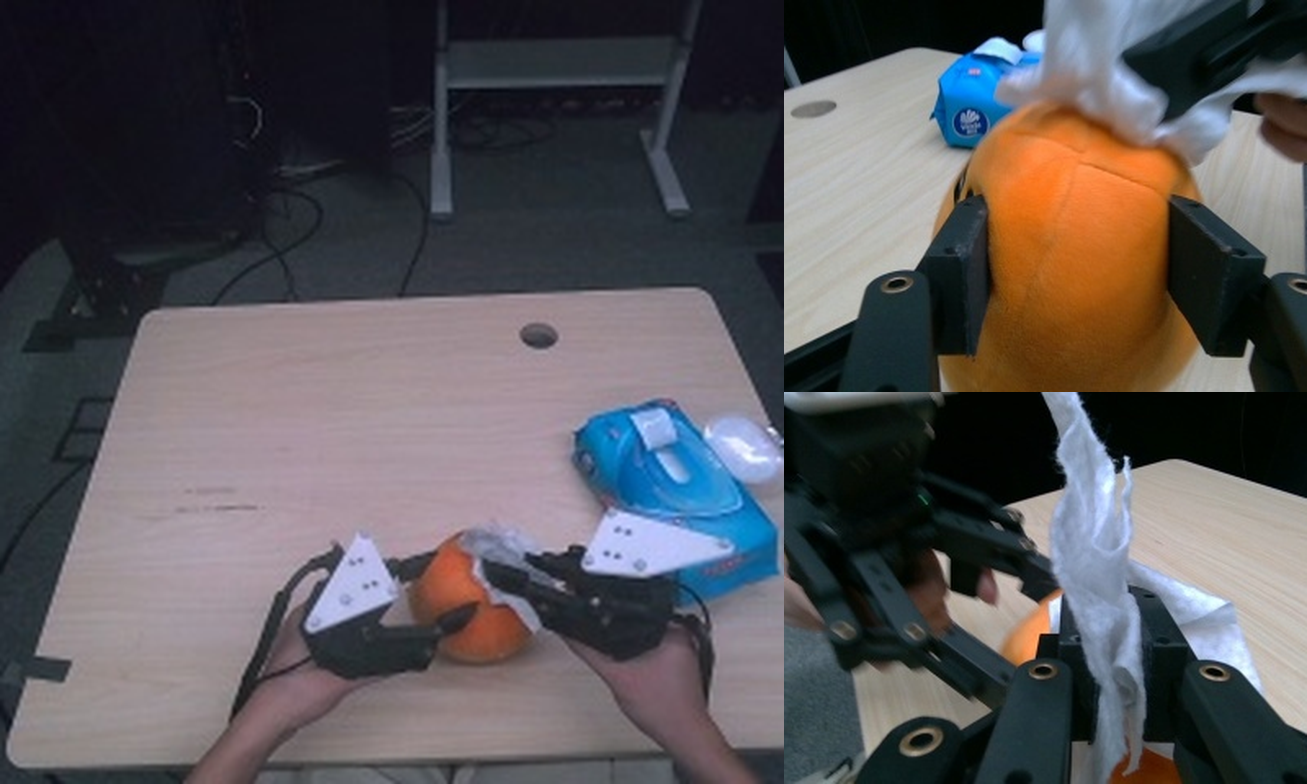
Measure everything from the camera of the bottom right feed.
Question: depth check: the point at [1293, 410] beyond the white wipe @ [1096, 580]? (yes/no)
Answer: yes

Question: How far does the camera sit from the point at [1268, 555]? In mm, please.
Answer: The depth is 377 millimetres.

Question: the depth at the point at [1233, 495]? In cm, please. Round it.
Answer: 51 centimetres, roughly.

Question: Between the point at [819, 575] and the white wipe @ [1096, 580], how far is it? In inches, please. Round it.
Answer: Somewhere around 4 inches.

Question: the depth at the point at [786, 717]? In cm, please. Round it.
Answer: Around 110 centimetres.

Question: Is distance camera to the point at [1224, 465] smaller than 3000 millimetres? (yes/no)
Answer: yes

